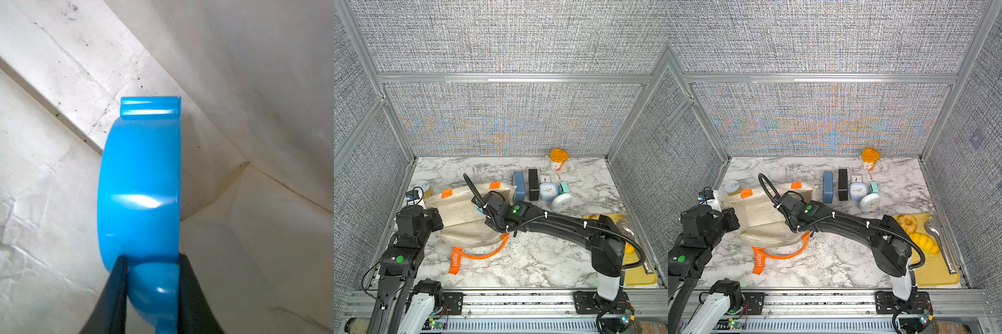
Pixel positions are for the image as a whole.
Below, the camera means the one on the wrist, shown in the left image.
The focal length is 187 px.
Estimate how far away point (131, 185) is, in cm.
8.5
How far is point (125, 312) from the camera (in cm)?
6.1
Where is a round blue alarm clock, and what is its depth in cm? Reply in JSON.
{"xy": [140, 185], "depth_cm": 8.5}
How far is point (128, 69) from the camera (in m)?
0.127
